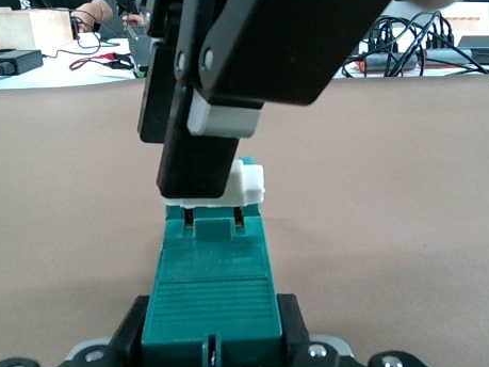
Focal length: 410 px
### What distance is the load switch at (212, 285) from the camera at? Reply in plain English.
In this image, the depth of the load switch at (212, 285) is roughly 5.5 inches.

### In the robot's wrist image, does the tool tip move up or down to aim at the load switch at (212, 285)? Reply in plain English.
As shown by the wrist cam, the gripper reaches the load switch at (212, 285) in aim by moving up.

